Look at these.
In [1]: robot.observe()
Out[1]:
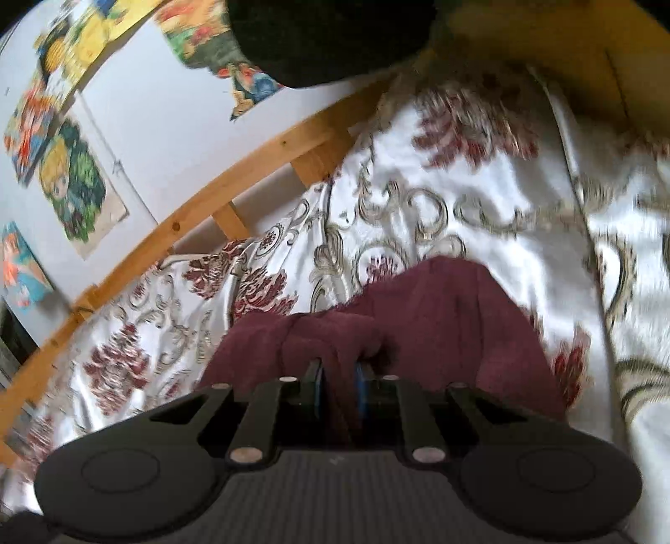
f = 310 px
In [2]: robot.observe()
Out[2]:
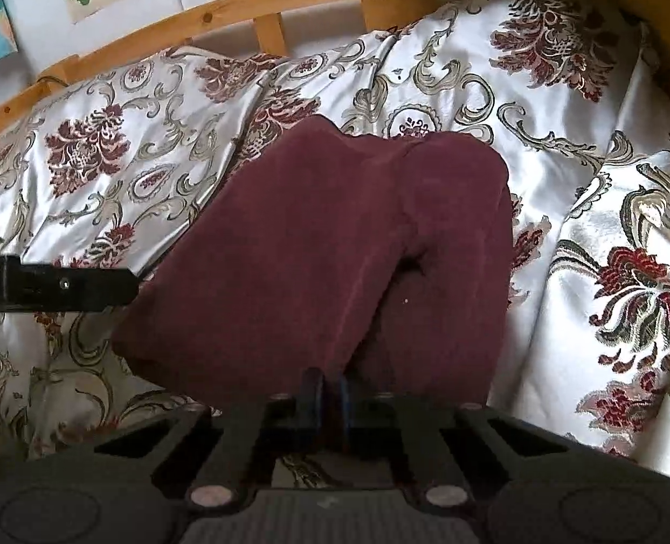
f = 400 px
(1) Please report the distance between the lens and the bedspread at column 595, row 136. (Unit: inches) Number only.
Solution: 10.6
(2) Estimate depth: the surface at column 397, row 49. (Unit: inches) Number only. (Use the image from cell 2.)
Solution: 17.9
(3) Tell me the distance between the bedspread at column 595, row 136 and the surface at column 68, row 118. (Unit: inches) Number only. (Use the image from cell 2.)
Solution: 28.9
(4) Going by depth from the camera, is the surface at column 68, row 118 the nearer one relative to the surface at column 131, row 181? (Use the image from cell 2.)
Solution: no
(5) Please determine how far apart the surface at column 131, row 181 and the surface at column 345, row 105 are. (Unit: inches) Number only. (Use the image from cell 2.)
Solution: 11.2
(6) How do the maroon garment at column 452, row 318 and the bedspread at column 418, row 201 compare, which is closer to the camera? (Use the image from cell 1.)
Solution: maroon garment
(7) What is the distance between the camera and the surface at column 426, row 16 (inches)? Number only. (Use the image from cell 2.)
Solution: 18.7
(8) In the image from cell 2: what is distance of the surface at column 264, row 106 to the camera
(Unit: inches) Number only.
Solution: 18.6
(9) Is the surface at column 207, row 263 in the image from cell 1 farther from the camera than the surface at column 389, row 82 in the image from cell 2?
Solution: yes
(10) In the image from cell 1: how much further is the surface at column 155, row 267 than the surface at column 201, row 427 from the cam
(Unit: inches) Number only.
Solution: 20.9
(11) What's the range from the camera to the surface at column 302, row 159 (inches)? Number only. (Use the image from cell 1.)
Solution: 20.1
